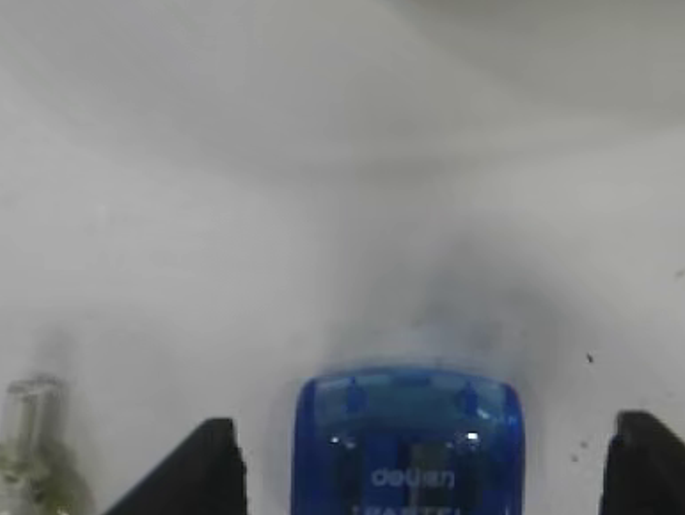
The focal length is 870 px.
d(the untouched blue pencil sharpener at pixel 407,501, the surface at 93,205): 72 millimeters.
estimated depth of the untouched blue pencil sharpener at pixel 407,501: 133 millimeters.
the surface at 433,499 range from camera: 133 millimeters.
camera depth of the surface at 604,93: 147 millimeters.
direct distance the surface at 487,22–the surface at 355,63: 23 millimeters.
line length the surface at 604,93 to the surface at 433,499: 74 millimeters.
